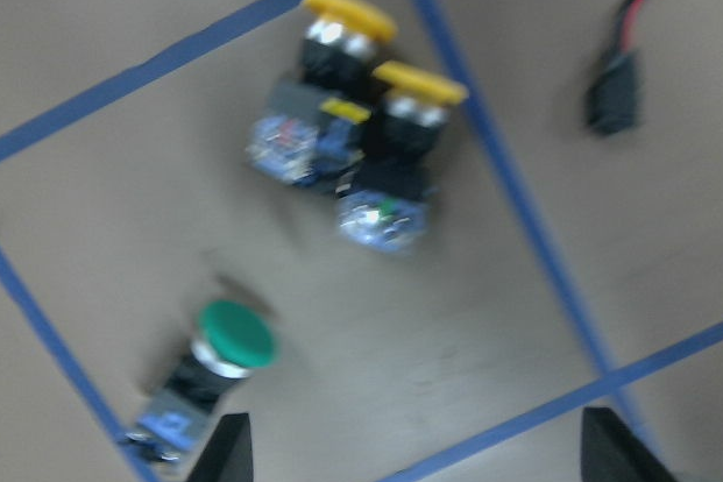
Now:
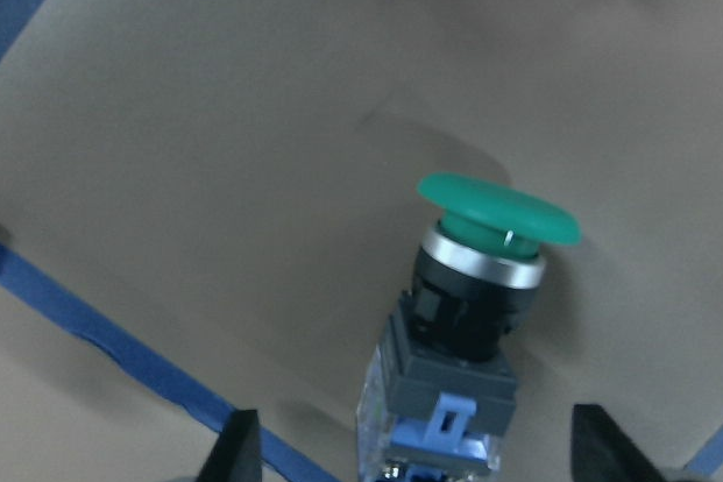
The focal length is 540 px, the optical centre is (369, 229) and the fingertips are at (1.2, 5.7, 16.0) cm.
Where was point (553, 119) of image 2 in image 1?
[311, 292]
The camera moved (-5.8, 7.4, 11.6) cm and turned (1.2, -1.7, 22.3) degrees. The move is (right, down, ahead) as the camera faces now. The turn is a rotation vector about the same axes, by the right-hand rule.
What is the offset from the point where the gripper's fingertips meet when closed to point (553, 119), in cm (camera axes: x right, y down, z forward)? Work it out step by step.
In image 1: (311, 292)
Lens distortion: small
Without the rotation = (311, 292) rotated by (-1.2, 1.7, -22.3) degrees = (357, 317)
Shift in y = 317 - 119 = 198 px
Pixels from centre = 317 - 229 = 88 px
Depth = (focal length * move down - pixels from centre * move ahead) / shift = (540 * 7.4 - 88 * 11.6) / 198 = (3996 - 1020.8) / 198 = 2975.2 / 198 = 15.0 cm
Right of the camera = (x - centre x) * depth / focal length = (553 - 369) * 15.0 / 540 = 5.1 cm
Down from the camera = (y - centre y) * depth / focal length = (119 - 229) * 15.0 / 540 = -3.1 cm
From the fingertips = (right, down, depth) - fingertips = (5.1, -3.1, 15.0) - (1.2, 5.7, 16.0) = (3.9, -8.8, -1.0) cm
Between the fingers? no
